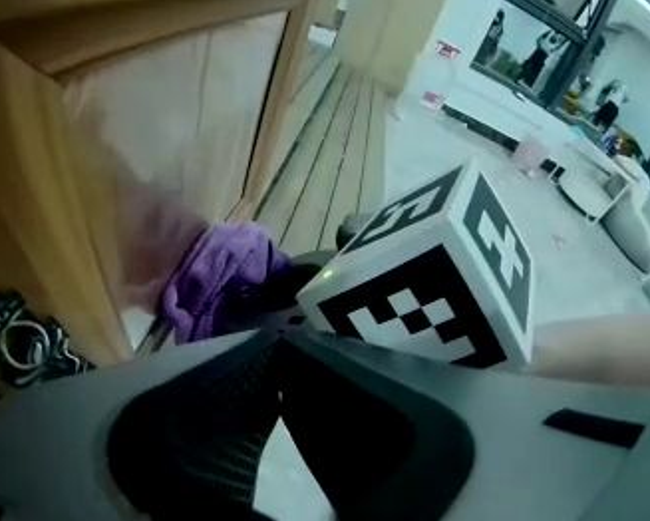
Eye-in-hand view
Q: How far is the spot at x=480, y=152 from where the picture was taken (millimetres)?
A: 1921 mm
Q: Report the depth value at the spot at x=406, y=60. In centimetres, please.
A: 181 cm
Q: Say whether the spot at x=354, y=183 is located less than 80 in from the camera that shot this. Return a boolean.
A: true
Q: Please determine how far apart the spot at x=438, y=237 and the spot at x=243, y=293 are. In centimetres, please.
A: 15 cm
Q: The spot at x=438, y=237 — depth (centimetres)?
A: 10 cm
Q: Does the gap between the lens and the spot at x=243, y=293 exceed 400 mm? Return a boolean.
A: false
